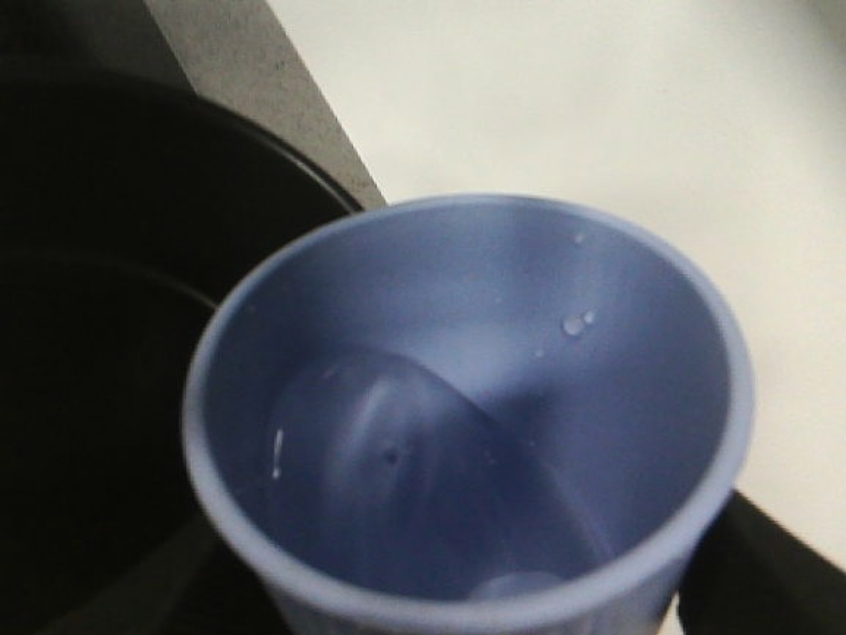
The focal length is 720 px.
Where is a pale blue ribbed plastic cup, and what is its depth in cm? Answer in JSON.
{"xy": [516, 411], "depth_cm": 16.3}
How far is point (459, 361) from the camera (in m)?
0.164
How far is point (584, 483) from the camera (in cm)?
16.2
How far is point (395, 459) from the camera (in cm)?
15.9
